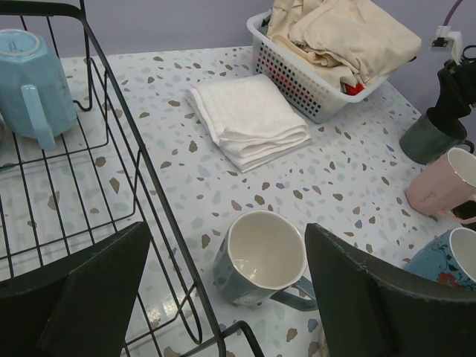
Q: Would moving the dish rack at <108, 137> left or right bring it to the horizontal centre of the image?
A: Right
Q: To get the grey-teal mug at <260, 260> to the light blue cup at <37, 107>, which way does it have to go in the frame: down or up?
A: Up
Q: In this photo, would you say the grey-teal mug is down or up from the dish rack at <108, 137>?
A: Down
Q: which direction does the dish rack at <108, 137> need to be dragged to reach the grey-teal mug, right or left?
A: Right
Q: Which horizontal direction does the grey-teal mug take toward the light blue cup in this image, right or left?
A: Left
